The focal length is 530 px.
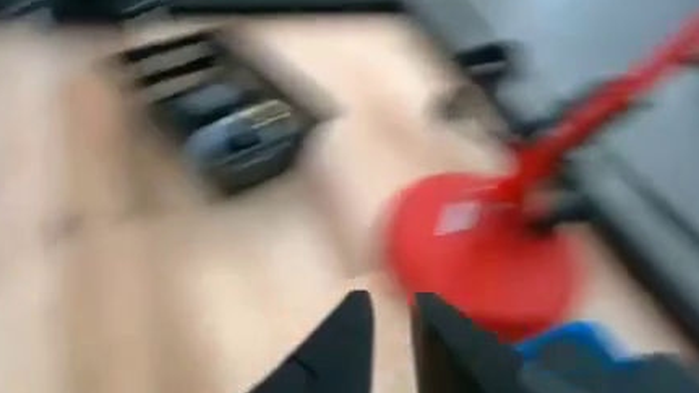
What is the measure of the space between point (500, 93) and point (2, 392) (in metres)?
0.49

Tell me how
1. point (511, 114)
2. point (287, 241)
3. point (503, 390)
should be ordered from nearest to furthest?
point (503, 390), point (287, 241), point (511, 114)

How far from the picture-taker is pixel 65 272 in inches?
12.92

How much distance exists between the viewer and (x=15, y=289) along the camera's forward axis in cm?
31.3

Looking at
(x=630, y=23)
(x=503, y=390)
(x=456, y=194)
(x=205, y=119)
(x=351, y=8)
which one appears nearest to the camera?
(x=503, y=390)

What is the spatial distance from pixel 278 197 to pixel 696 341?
12.53 inches

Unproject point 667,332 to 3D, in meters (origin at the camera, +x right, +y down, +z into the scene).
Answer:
(0.230, 0.098, 0.380)

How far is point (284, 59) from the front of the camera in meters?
0.56

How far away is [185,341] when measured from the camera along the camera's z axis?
309mm

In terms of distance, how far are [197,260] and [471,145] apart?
282 mm

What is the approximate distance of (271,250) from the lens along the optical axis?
1.219ft

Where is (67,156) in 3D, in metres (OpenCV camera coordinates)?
(-0.216, -0.030, 0.402)

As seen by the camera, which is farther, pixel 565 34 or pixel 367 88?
pixel 565 34

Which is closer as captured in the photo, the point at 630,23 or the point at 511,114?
the point at 511,114

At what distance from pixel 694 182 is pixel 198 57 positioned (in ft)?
7.56

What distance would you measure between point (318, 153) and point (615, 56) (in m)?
2.89

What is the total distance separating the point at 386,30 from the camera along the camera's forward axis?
25.71 inches

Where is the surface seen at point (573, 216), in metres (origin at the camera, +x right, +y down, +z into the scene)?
(0.161, 0.015, 0.384)

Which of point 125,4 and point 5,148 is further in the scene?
point 125,4

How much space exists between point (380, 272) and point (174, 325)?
0.463ft

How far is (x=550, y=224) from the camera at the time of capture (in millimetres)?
376

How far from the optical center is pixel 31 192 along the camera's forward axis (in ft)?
1.22

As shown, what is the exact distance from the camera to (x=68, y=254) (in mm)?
339
